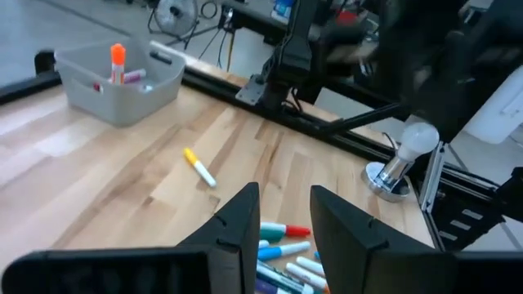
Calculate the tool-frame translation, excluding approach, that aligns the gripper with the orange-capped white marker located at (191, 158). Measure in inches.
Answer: 5.0 in to the left, 4.0 in down
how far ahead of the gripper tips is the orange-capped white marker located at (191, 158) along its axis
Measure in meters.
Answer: 0.298 m
